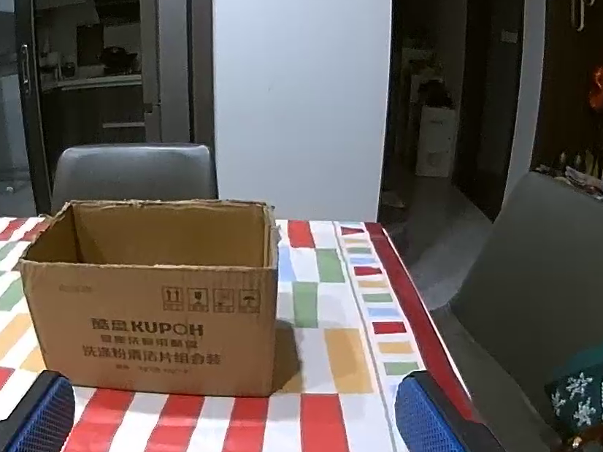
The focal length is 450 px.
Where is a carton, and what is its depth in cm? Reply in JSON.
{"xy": [141, 296], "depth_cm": 37.5}
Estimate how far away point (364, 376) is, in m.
0.452
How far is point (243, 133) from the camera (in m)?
1.524
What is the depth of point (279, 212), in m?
1.644
